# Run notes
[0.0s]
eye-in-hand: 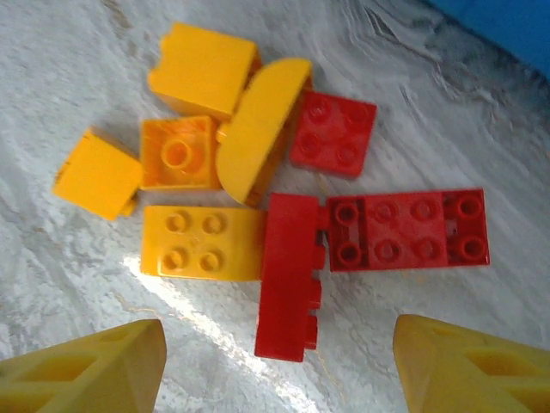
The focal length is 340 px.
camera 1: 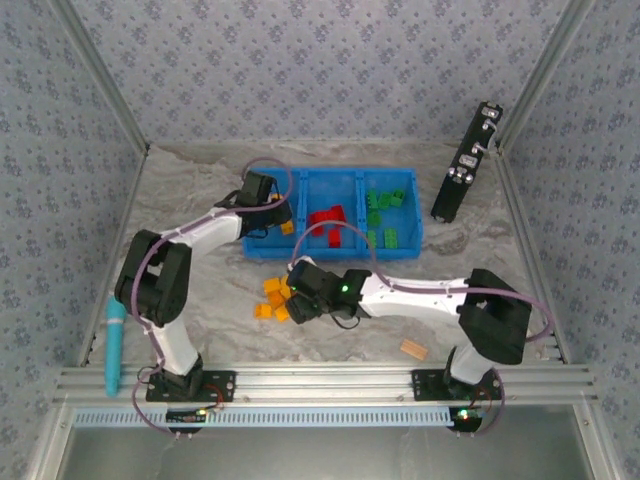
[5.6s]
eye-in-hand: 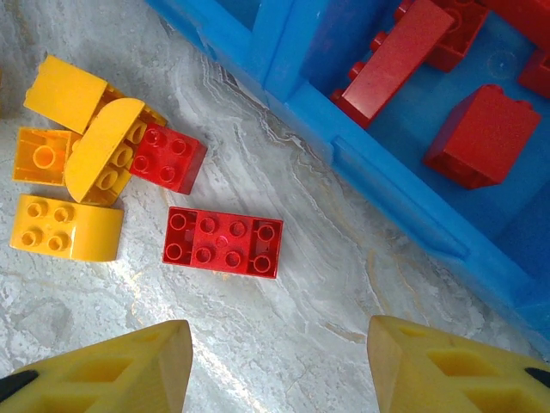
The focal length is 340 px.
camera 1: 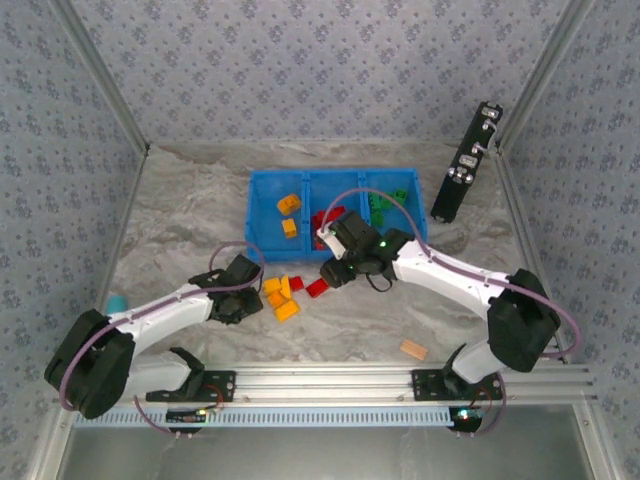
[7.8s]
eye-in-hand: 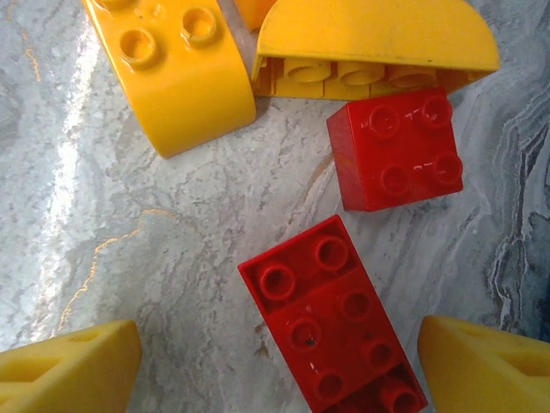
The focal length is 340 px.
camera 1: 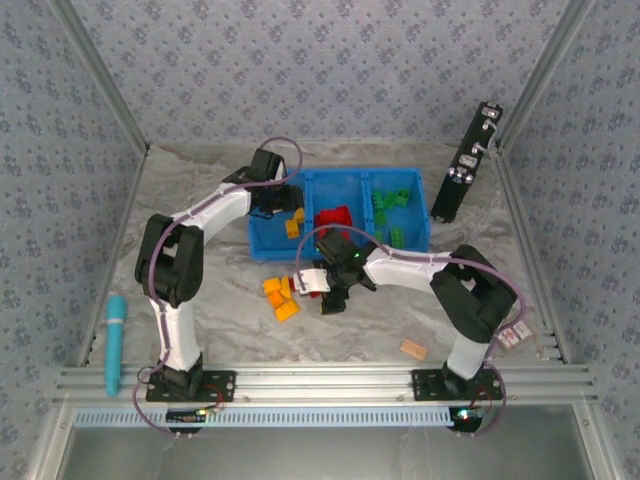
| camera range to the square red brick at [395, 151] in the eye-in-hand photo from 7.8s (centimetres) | 9.6 |
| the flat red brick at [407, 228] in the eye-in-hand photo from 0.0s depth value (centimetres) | 13.7 |
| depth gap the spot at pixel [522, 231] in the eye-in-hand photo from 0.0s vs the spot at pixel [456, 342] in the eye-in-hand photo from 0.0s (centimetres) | 7.7 |
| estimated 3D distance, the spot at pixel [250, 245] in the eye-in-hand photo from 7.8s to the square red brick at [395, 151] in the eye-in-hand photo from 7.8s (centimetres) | 5.3 |
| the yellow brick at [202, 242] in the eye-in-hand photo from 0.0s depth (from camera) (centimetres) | 14.6 |
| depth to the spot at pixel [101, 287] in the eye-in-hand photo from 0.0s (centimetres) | 17.1 |
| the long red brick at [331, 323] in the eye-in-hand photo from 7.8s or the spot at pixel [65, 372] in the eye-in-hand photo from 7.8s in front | spot at pixel [65, 372] in the eye-in-hand photo from 7.8s |
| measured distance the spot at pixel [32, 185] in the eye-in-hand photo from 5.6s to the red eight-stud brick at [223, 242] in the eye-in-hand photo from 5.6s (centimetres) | 13.4 |
